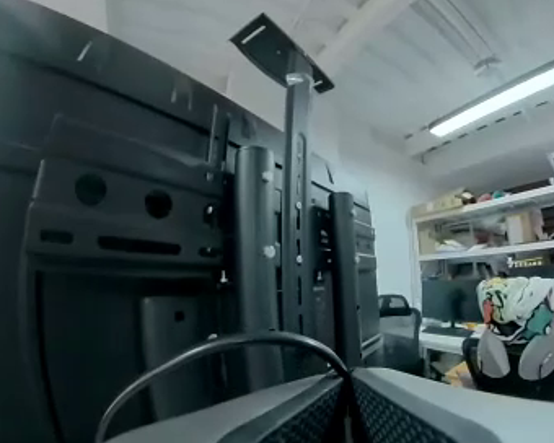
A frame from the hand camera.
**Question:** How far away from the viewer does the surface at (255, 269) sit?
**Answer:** 28.5 cm

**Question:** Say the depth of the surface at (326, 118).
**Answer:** 215.9 cm

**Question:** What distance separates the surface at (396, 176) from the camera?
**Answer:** 267.4 cm

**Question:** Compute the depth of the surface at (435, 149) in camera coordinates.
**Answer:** 297.5 cm

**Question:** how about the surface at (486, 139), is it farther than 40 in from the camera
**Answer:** Yes

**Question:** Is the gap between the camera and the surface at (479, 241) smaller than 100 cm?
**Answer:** No

